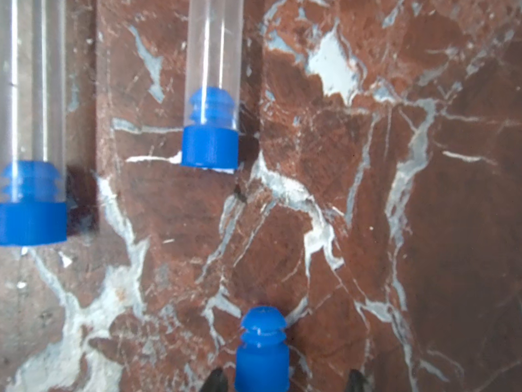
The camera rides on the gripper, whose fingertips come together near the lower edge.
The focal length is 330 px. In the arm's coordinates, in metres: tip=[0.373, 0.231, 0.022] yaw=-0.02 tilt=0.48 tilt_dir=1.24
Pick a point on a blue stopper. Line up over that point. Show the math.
Blue stopper: pixel (262, 359)
Spot straight below the gripper: (284, 384)
Offset right in the image ≈ -0.007 m
Offset up in the image ≈ 0.007 m
Image right, in the arm's axes = (cos(yaw), sin(yaw)) = (cos(-0.02), sin(-0.02)) = (1.000, -0.020)
Image up, in the arm's axes = (-sin(yaw), cos(yaw)) = (0.020, 1.000)
Move = offset right * image right + offset up * image up = -0.007 * (1.000, -0.020) + 0.007 * (0.020, 1.000) = (-0.007, 0.007) m
Target = tip + move = (0.373, 0.231) + (-0.007, 0.007) = (0.366, 0.238) m
Length of the move = sqrt((-0.007)^2 + 0.007^2) = 0.010 m
Lined up before moving (within 0.02 m)? 0.010 < 0.02, so yes
